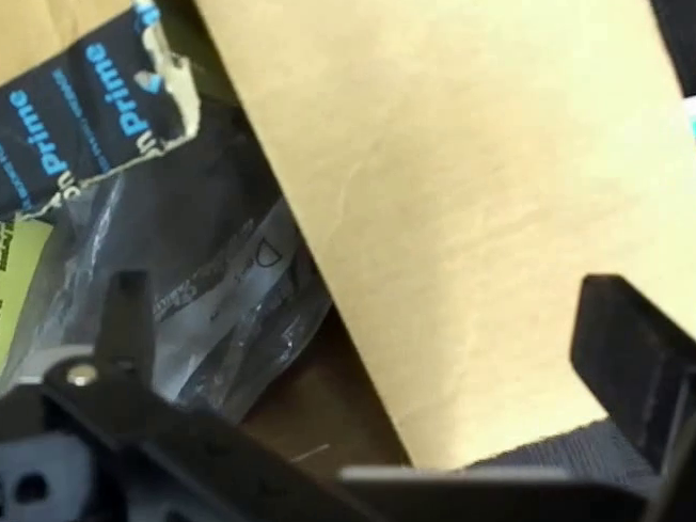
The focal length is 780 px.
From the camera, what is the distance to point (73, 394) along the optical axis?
0.106 meters

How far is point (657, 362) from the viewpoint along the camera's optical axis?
0.143 metres

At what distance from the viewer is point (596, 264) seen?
236 mm

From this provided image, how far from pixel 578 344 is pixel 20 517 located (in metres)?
0.114

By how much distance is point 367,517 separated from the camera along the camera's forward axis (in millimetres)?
81

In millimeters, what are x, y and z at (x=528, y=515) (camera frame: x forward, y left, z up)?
(97, -20, -29)

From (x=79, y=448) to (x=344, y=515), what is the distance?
0.141 feet

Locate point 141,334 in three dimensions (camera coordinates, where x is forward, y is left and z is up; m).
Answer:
(0.129, 0.035, -0.013)

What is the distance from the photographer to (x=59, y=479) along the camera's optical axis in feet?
0.362

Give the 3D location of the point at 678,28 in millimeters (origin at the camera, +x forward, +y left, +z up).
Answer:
(1295, -502, 362)

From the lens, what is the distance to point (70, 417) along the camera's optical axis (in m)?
0.103

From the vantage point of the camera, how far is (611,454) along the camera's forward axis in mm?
1621

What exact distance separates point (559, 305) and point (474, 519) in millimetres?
154

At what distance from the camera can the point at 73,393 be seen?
10.7 cm

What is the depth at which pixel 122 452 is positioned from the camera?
9.3cm

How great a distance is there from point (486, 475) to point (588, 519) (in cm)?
1.2
